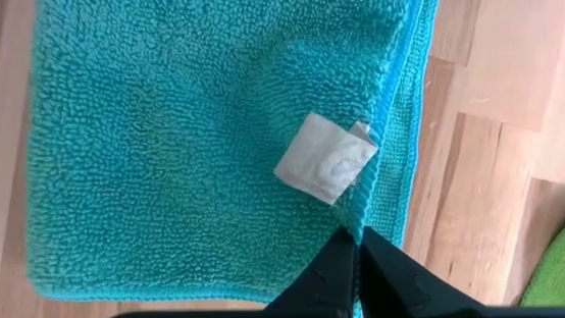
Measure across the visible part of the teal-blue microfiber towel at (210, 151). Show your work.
True span ≈ 15.2 cm
Edges: (29, 151), (416, 151)
Apparent span = 416 − 29 = 387 px
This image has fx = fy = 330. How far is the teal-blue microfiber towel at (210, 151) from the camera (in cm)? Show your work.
Distance = focal length × true span ÷ apparent span = 330 × 15.2 ÷ 387 = 13.0 cm
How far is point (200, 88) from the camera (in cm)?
13.1
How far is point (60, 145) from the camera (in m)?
0.122
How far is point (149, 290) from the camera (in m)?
0.131
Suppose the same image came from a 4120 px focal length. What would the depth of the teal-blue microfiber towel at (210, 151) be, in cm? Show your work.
Distance = focal length × true span ÷ apparent span = 4120 × 15.2 ÷ 387 = 161.8 cm
